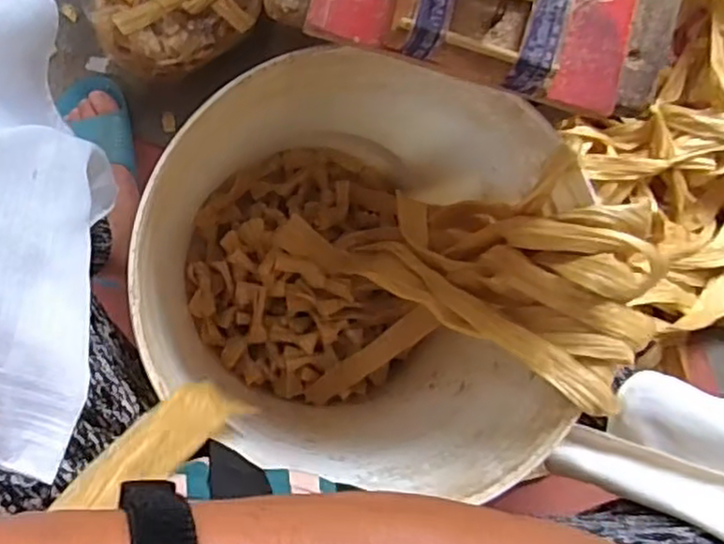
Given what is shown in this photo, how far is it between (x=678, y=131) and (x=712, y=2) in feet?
0.47

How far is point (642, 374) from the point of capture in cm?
64.4

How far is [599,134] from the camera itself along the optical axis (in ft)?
2.57

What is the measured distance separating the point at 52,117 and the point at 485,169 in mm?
368

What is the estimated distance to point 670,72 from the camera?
0.82m

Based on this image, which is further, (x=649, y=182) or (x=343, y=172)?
(x=649, y=182)

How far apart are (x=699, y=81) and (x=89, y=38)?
0.69m

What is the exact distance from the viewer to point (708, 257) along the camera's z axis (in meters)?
0.84

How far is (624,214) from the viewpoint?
1.472 ft

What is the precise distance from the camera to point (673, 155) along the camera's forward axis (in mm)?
803

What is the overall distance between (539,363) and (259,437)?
0.680ft

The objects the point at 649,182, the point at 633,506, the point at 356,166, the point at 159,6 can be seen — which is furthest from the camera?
the point at 649,182

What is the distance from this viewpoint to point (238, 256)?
0.68m

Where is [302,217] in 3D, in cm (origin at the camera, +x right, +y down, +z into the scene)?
(-6.2, -5.7, 68.5)

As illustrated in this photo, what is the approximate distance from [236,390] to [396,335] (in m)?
0.16

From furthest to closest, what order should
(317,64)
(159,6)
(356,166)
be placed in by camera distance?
(356,166) → (159,6) → (317,64)

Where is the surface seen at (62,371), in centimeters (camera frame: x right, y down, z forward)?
(-15.9, 5.3, 34.7)

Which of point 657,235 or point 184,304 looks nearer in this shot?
point 184,304

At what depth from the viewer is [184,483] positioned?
1.133 feet

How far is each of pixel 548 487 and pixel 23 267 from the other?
0.67m

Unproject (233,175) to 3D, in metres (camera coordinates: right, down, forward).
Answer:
(-0.139, -0.104, 0.711)

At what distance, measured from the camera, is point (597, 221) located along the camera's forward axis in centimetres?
45.0
